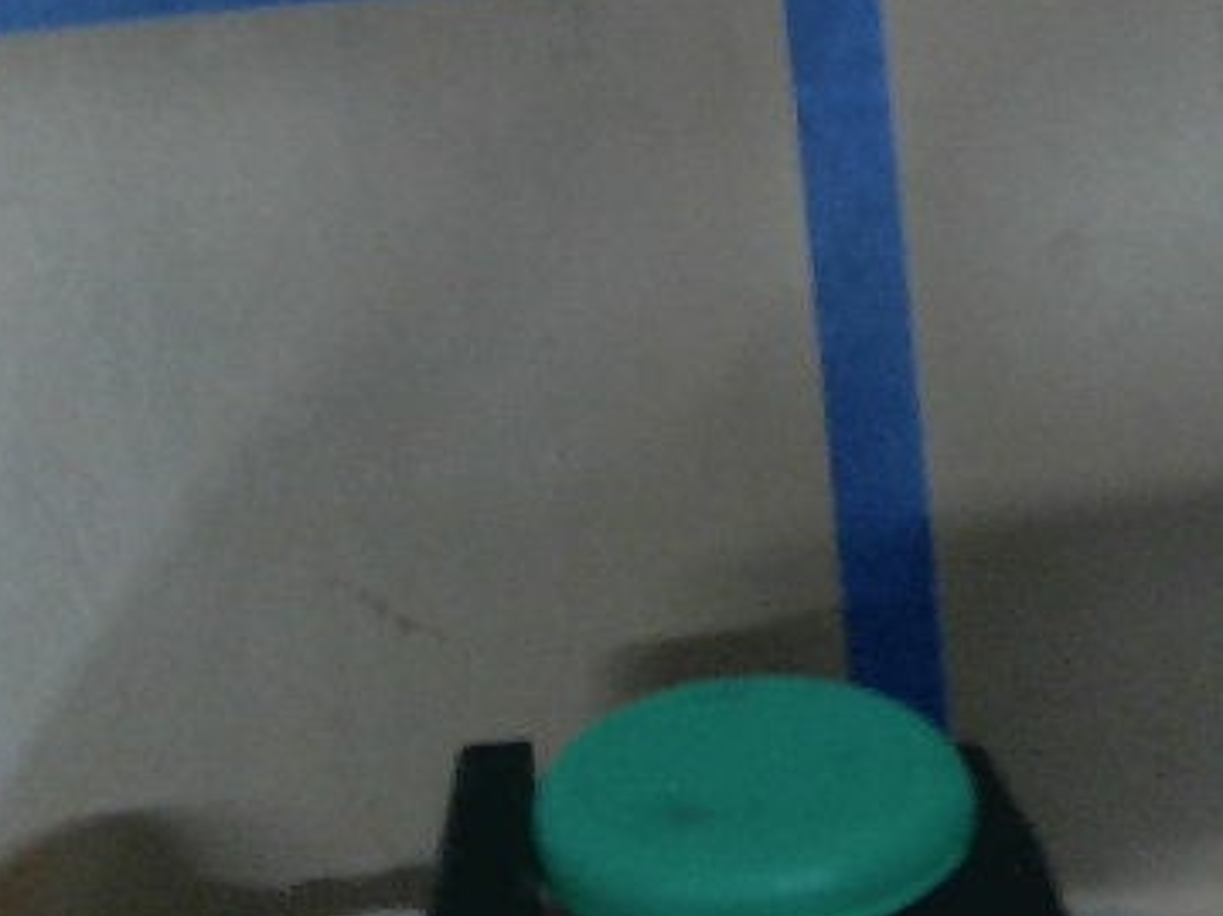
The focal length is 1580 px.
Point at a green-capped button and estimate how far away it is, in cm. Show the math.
Location: (754, 808)
Edge pixels: (536, 813), (972, 813)
Span in the image = 972 - 536 = 436 px
Physical span ≈ 3.8 cm
Depth = focal length × physical span / span in the image = 1580 × 3.8 / 436 = 13.8 cm
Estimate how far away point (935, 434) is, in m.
0.164
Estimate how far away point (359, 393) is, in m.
0.166
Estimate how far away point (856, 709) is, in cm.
14.9
